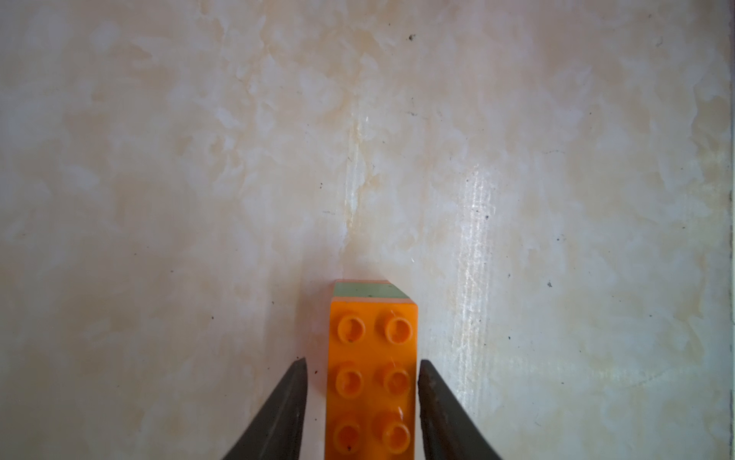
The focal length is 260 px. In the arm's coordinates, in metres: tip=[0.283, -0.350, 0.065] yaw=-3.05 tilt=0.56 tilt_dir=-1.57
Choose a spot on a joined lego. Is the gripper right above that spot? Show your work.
Joined lego: at (371, 378)
Spot straight below the gripper: (362, 370)
Gap right in the image: about 0.002 m
Gap up in the image: about 0.001 m
Image right, in the arm's axes = (cos(yaw), sin(yaw)) = (cos(-3.05), sin(-3.05)) = (-0.996, -0.091)
Image up, in the arm's axes = (-sin(yaw), cos(yaw)) = (0.091, -0.996)
Move = gap right * image right + gap up * image up = 0.002 * (-0.996, -0.091) + 0.001 * (0.091, -0.996) = (-0.002, -0.001) m
Target = tip + move = (0.283, -0.350) + (-0.002, -0.001) = (0.281, -0.351) m
Distance to move = sqrt((-0.002)^2 + (-0.001)^2) = 0.002 m
Lined up (within 0.02 m)? 0.002 < 0.02, so yes
